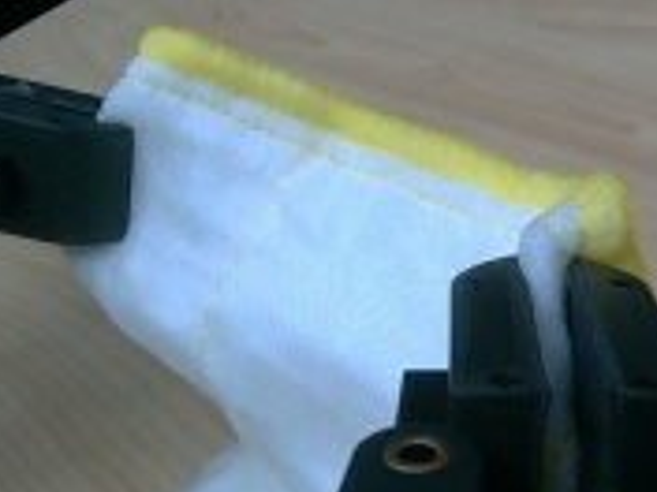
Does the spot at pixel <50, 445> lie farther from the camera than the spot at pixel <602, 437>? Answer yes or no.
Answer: Yes.
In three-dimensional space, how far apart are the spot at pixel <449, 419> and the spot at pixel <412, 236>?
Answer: 40 millimetres.
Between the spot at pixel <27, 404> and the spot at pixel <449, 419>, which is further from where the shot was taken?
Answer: The spot at pixel <27, 404>.
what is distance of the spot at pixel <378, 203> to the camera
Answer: 117 millimetres.
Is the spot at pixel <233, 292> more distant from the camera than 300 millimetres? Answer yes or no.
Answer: No.
